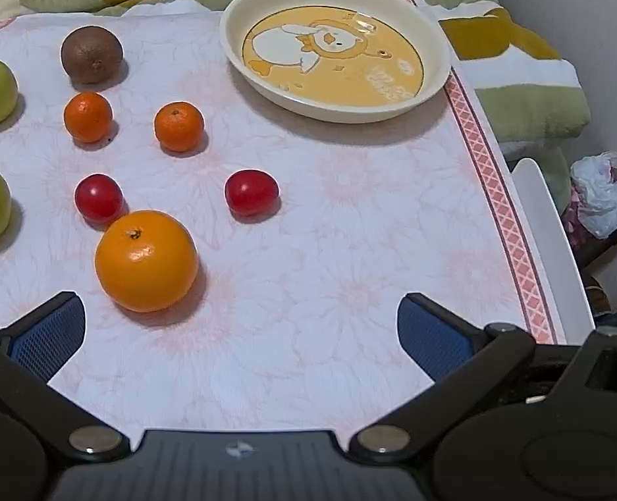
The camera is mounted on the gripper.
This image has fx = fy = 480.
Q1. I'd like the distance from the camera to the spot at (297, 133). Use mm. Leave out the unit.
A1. 366

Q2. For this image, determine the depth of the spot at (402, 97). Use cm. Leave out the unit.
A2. 39.2

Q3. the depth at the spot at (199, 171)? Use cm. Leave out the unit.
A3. 33.7

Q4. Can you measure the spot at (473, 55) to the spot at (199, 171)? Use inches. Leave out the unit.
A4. 18.0

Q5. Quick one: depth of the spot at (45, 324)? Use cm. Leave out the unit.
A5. 10.5

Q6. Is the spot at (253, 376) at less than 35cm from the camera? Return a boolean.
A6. True

